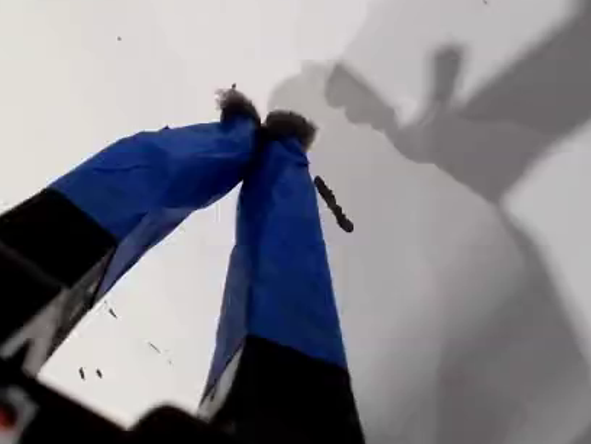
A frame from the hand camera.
I need the actual distance from the spot at pixel (x=504, y=404) to the spot at pixel (x=533, y=350), not the on-screen one. [mm] No need to be exact. Leave out the unit. Answer: 15
Need depth of the spot at pixel (x=504, y=404) from the camera. [mm] No need to be exact. Leave out the unit. Answer: 170
Is it more than 70 mm from the camera to the spot at pixel (x=429, y=35)? (yes/no) Answer: yes
I need the actual distance from the spot at pixel (x=407, y=415) to the spot at pixel (x=148, y=272), not the on-screen one. [mm] No need to be exact. Leave out the unit. Answer: 93
what depth is the spot at pixel (x=148, y=272) at
[mm] No need to be exact. Leave out the unit. Answer: 227
Depth to the spot at pixel (x=204, y=42), please. [mm] No need to be exact. Leave out the unit. Answer: 200
From where the camera stands, is the spot at pixel (x=533, y=350) or the spot at pixel (x=107, y=73) closer? Answer: spot at pixel (x=533, y=350)
Estimate the true distance between the spot at pixel (x=204, y=42) and the spot at pixel (x=107, y=73). [mm] No need to be exact. Leave out the unit. Answer: 42
